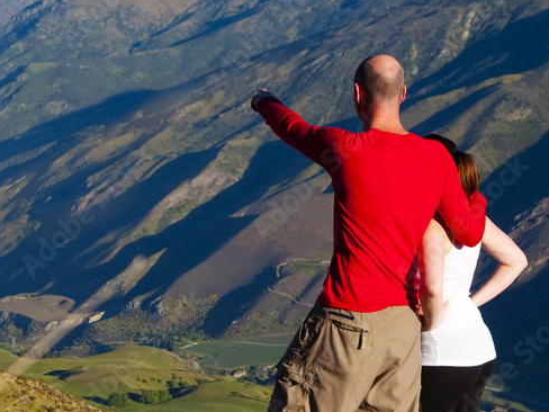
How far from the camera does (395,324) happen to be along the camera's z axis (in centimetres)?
527

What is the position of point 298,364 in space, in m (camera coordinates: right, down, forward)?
(0.14, 0.95, 5.21)

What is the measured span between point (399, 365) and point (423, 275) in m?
0.61

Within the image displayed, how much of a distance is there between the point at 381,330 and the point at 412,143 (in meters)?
1.12

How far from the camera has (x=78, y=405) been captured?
38.4 ft

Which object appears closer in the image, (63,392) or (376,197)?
(376,197)

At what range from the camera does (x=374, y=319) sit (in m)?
5.19

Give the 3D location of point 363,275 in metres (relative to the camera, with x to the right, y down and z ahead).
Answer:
(0.53, 0.42, 5.24)

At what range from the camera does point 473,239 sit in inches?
223

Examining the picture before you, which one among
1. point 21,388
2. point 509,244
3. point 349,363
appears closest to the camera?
point 349,363

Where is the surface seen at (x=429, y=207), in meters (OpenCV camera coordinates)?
(0.93, 0.02, 5.35)

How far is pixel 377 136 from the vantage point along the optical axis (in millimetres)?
5257

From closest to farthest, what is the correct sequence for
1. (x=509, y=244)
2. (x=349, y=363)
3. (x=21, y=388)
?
1. (x=349, y=363)
2. (x=509, y=244)
3. (x=21, y=388)

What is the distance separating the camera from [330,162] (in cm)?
523

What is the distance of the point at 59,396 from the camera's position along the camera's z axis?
38.4ft

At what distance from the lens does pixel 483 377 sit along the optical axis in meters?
5.87

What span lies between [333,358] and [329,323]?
8.3 inches

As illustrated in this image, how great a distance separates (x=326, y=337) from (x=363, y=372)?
0.98 ft

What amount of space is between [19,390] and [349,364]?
6.93 metres

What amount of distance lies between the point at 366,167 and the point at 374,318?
89 centimetres

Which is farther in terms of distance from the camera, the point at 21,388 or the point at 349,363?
the point at 21,388

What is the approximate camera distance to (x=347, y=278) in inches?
207

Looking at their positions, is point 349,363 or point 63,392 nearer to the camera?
point 349,363
